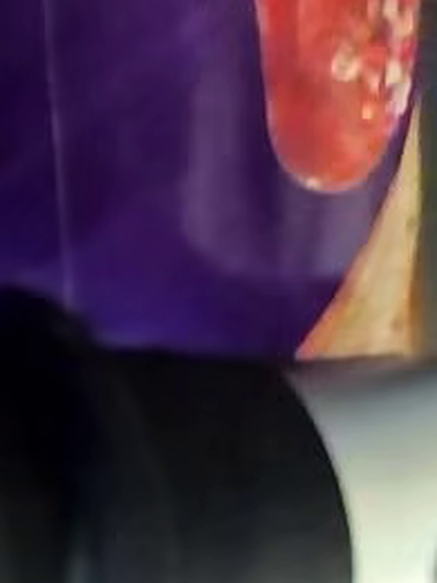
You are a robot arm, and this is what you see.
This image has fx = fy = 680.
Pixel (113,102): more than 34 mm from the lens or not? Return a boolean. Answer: true
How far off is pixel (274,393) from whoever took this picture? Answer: The camera sees pixel (274,393) at a depth of 65 mm.
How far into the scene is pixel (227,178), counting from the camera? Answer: In camera coordinates, pixel (227,178) has a depth of 75 mm.
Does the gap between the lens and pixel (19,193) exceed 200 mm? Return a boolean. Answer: false
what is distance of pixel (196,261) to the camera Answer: Judging by eye, pixel (196,261) is 75 mm from the camera.
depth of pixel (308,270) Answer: Pixel (308,270) appears at a camera distance of 80 mm.
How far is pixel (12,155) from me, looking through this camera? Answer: The distance between the lens and pixel (12,155) is 73 mm.
